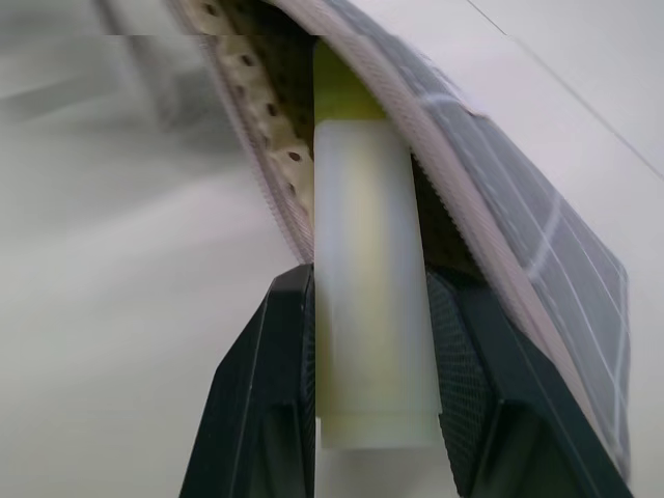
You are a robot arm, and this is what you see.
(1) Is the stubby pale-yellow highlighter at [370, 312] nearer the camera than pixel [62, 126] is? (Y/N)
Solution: Y.
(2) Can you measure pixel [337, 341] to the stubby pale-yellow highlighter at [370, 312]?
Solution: 0.01 meters.
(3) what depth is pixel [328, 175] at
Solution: 0.10 meters.
